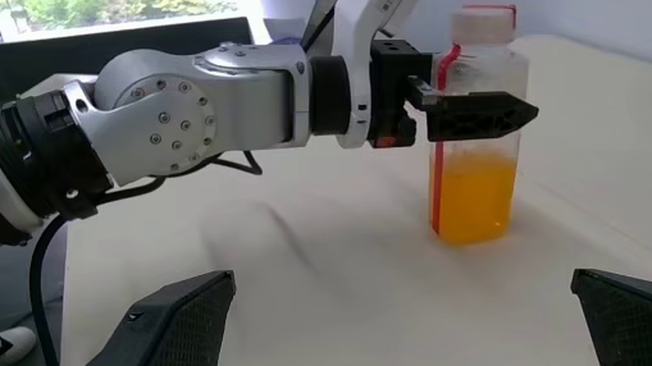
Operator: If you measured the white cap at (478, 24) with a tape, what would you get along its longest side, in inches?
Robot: ~1.4 inches
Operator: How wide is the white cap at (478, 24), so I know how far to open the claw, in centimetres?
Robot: ~2.1 centimetres
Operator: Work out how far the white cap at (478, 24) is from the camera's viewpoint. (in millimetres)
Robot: ~287 millimetres
